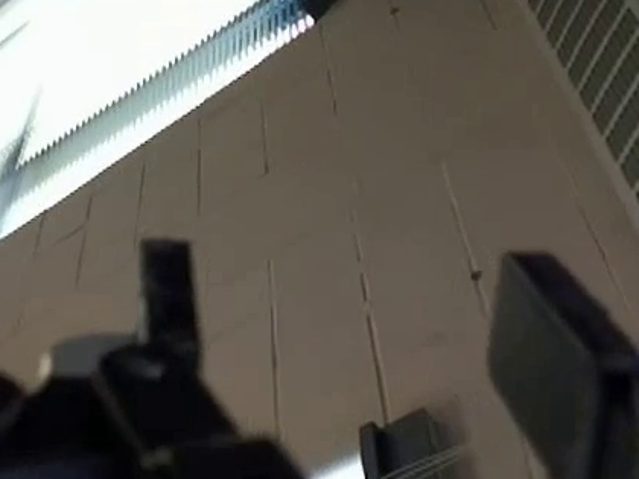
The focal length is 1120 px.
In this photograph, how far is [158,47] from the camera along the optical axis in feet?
7.518

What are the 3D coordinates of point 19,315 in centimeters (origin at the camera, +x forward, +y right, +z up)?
(174.0, -48.0, -12.3)

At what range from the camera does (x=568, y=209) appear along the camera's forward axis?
1.114m

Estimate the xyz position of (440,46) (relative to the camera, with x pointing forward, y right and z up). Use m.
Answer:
(1.481, 0.150, 0.250)

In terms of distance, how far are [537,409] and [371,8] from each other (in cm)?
158.0

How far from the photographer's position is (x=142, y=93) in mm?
2180

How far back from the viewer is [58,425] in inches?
4.68

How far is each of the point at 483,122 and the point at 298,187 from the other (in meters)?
0.276

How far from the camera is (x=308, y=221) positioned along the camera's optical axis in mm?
1408

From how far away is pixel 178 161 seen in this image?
1.755 metres

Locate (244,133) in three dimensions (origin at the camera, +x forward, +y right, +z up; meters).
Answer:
(1.687, -0.115, 0.161)

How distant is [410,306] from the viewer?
1172mm

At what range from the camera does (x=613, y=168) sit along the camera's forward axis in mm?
1069

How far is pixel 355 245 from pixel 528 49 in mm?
302

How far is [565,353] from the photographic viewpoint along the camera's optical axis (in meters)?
0.149
